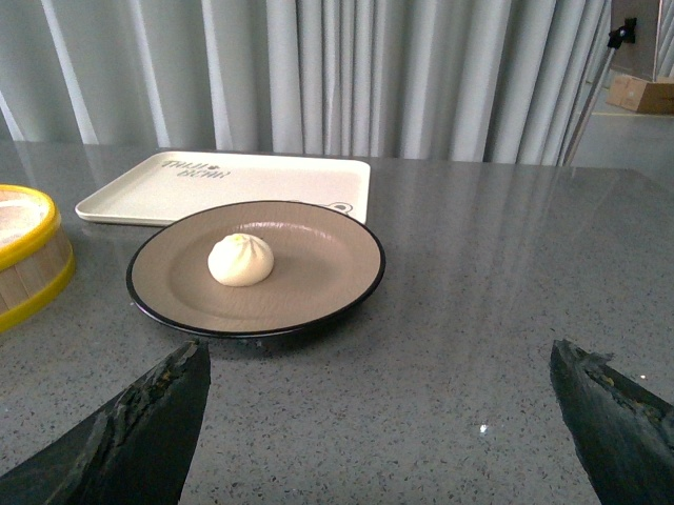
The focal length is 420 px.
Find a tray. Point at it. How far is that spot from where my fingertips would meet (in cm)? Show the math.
Where the fingertips would meet: at (370, 351), depth: about 10.0 cm
Tray: at (174, 184), depth: about 65.1 cm
Forward = object depth - fingertip depth = 65.1 - 10.0 = 55.1 cm
Right of the fingertips: about -26.2 cm
Down from the fingertips: about -13.6 cm
Straight-line distance = sqrt(forward^2 + right^2 + down^2) = sqrt(55.1^2 + (-26.2)^2 + (-13.6)^2) = 62.5 cm
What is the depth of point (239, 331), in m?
0.29
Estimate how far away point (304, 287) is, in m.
0.38
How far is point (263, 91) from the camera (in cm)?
77.0
